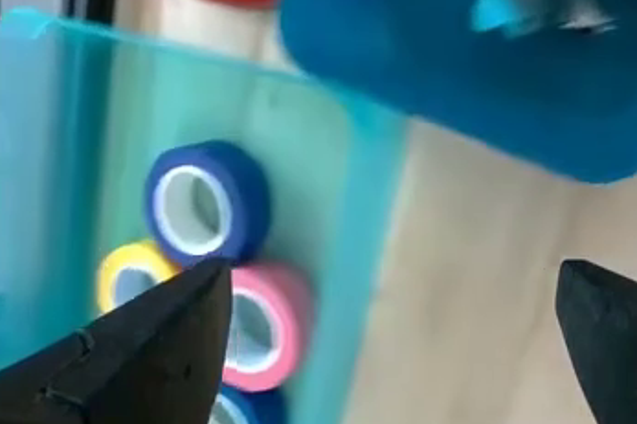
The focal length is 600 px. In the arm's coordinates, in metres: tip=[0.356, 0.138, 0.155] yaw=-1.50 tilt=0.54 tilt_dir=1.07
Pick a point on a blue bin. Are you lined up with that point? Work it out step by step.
Blue bin: at (393, 61)
Spot straight below the gripper: (532, 219)
Gap right in the picture: about -0.055 m
Gap up in the picture: about 0.066 m
Picture right, in the arm's axes = (cos(yaw), sin(yaw)) = (cos(-1.50), sin(-1.50)) = (0.071, -0.997)
Picture up, in the arm's axes = (-sin(yaw), cos(yaw)) = (0.997, 0.071)
Move = gap right * picture right + gap up * picture up = -0.055 * (0.071, -0.997) + 0.066 * (0.997, 0.071) = (0.062, 0.060) m
Goal = tip + move = (0.356, 0.138) + (0.062, 0.060) = (0.418, 0.198) m
Length of the move = sqrt(0.062^2 + 0.060^2) = 0.086 m
Lined up (within 0.02 m)? 0.086 >= 0.02, so no
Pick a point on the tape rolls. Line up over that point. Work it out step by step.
Tape rolls: at (289, 320)
Spot straight below the gripper: (532, 219)
Gap right in the picture: about -0.102 m
Gap up in the picture: about -0.048 m
Picture right, in the arm's axes = (cos(yaw), sin(yaw)) = (cos(-1.50), sin(-1.50)) = (0.071, -0.997)
Picture up, in the arm's axes = (-sin(yaw), cos(yaw)) = (0.997, 0.071)
Move = gap right * picture right + gap up * picture up = -0.102 * (0.071, -0.997) + (-0.048) * (0.997, 0.071) = (-0.055, 0.098) m
Goal = tip + move = (0.356, 0.138) + (-0.055, 0.098) = (0.301, 0.236) m
Length of the move = sqrt((-0.055)^2 + 0.098^2) = 0.112 m
Lined up before moving (within 0.02 m)? 0.112 >= 0.02, so no
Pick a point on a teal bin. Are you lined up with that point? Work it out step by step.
Teal bin: at (46, 134)
Spot straight below the gripper: (532, 219)
Gap right in the picture: about -0.230 m
Gap up in the picture: about 0.038 m
Picture right, in the arm's axes = (cos(yaw), sin(yaw)) = (cos(-1.50), sin(-1.50)) = (0.071, -0.997)
Picture up, in the arm's axes = (-sin(yaw), cos(yaw)) = (0.997, 0.071)
Move = gap right * picture right + gap up * picture up = -0.230 * (0.071, -0.997) + 0.038 * (0.997, 0.071) = (0.022, 0.232) m
Goal = tip + move = (0.356, 0.138) + (0.022, 0.232) = (0.378, 0.370) m
Length of the move = sqrt(0.022^2 + 0.232^2) = 0.233 m
Lined up (within 0.02 m)? 0.233 >= 0.02, so no
